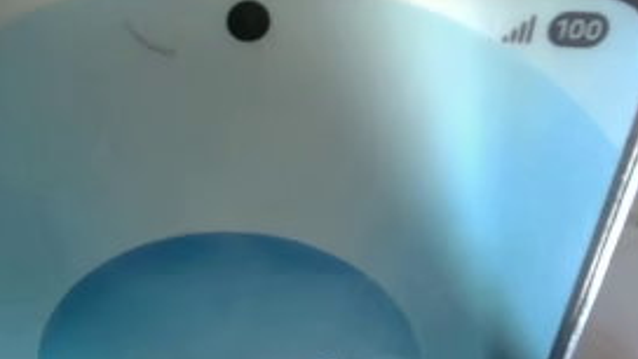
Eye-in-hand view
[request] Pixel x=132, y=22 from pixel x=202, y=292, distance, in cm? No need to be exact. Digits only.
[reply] 3
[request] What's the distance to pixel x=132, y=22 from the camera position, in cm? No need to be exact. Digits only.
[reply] 6
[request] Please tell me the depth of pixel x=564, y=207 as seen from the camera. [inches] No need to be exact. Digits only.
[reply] 3
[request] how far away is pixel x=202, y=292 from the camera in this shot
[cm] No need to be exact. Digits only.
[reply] 8
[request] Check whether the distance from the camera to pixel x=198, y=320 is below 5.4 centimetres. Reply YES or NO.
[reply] NO
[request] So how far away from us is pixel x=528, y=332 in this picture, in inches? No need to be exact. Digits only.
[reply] 3
